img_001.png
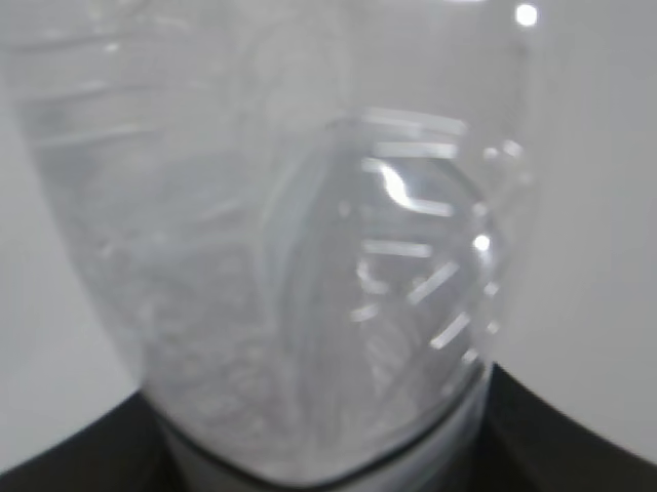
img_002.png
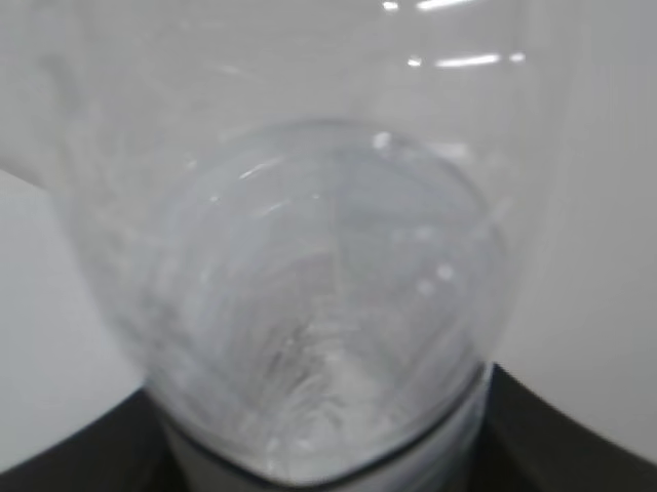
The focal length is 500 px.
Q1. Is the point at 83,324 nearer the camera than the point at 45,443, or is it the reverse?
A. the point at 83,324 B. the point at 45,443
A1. B

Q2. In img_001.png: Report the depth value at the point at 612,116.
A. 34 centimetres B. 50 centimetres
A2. A

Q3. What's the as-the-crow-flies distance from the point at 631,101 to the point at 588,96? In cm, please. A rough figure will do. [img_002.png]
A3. 3 centimetres.

